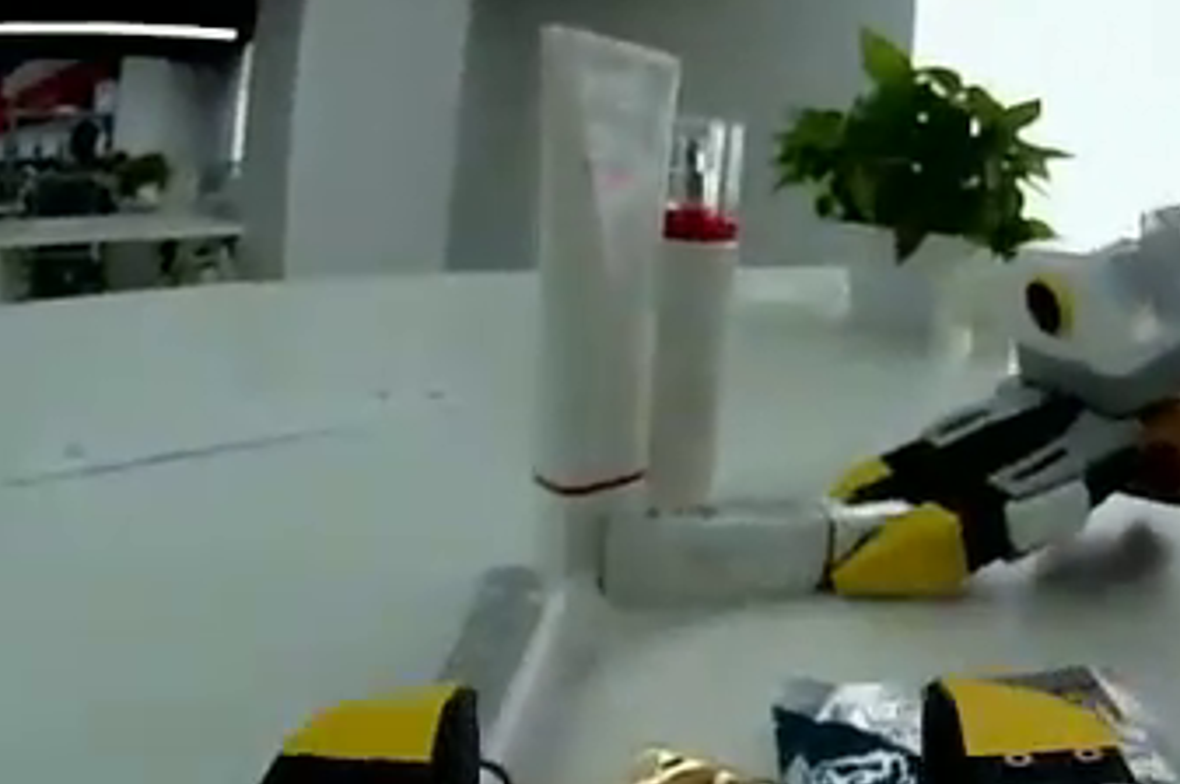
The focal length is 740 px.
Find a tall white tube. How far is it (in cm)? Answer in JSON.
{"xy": [604, 89], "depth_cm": 22.5}
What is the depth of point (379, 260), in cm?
268.1
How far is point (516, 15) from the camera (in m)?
3.195
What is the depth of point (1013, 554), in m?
0.245
